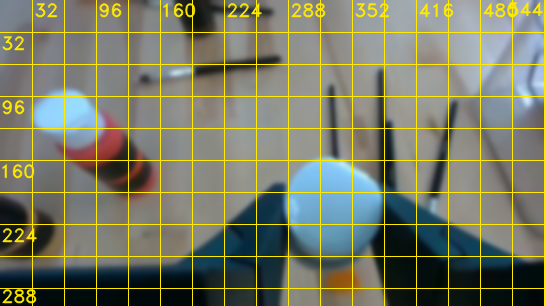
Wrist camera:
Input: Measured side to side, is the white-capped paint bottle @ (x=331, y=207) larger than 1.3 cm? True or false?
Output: True.
